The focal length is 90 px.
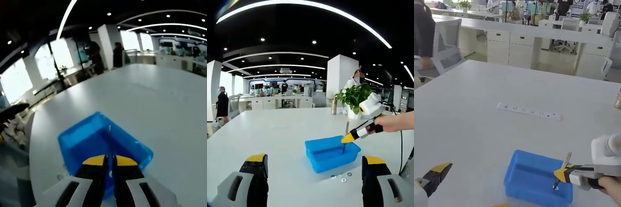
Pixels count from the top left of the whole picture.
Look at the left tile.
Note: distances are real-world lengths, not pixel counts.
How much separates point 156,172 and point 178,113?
197mm

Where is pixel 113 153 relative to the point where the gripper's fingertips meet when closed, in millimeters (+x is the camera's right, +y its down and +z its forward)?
(8, 34, 53)

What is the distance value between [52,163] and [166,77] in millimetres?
701

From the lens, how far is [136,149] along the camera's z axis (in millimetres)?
135

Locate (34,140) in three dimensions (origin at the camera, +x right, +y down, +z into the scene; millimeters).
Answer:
(-290, 141, 274)

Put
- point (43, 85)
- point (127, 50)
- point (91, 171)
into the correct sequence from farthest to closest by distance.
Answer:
point (127, 50), point (43, 85), point (91, 171)

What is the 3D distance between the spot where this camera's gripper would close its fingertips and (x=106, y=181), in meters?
0.069

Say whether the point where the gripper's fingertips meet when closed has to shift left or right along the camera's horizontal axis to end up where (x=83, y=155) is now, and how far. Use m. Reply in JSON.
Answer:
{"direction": "left", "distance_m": 0.061}

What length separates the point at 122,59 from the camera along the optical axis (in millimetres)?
1434

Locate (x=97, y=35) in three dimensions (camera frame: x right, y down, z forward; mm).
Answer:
(-356, -3255, 3441)

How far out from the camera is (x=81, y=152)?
7.60 inches

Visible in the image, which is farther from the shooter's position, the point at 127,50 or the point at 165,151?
the point at 127,50

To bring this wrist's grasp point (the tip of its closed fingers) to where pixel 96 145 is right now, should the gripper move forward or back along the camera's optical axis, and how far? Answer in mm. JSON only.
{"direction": "forward", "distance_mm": 83}

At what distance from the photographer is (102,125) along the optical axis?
0.235m

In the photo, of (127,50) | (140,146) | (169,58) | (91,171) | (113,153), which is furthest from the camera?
(169,58)

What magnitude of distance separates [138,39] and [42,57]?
490.7 centimetres

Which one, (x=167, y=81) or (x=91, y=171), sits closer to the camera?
(x=91, y=171)

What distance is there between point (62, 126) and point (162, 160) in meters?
0.325

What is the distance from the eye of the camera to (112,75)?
706 millimetres

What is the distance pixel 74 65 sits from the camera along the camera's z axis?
3.599 m

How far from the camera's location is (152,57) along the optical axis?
7.683 feet

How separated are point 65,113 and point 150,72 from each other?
62.7 centimetres

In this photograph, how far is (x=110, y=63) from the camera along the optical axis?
3.565 metres

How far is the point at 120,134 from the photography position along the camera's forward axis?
16.8 centimetres

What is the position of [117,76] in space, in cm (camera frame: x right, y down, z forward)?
(10.2, -19.8, 65.5)

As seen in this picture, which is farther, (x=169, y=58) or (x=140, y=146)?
(x=169, y=58)

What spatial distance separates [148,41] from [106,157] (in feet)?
21.061
